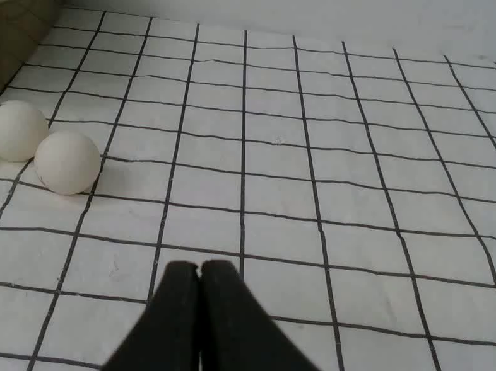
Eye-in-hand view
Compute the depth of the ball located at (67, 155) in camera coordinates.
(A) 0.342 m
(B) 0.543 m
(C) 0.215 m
(A)
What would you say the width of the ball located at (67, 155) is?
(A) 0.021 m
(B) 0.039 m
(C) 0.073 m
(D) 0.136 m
(B)
